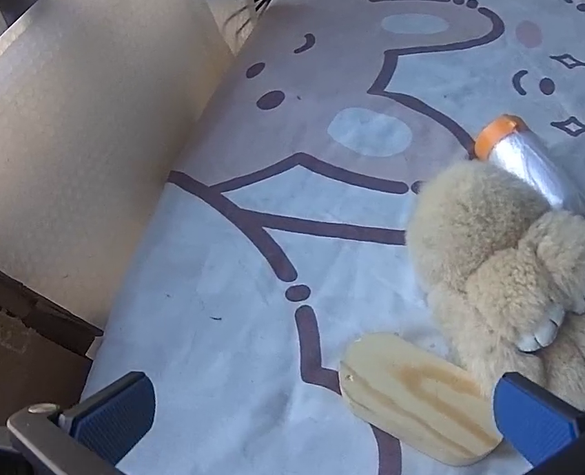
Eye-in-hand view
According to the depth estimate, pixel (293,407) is 11 inches from the camera.
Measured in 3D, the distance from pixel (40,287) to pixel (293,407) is 7 inches.
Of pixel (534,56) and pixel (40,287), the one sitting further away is pixel (534,56).
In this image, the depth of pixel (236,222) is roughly 14 inches.
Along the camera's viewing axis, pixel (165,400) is 11 inches out.
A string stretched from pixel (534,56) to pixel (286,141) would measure 10 inches.
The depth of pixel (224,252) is 13 inches.
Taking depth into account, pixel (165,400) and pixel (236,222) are 5 inches apart.
